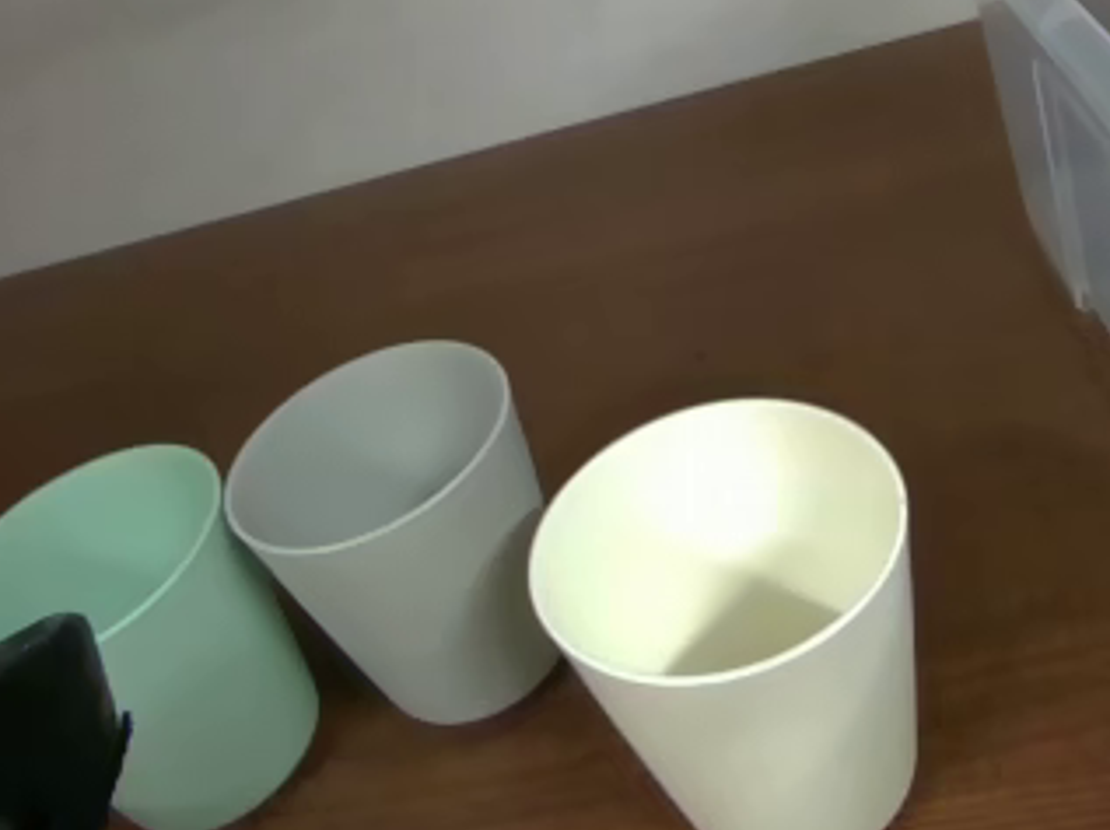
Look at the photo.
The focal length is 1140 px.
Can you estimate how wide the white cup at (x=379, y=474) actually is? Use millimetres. 68
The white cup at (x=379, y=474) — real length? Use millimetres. 101
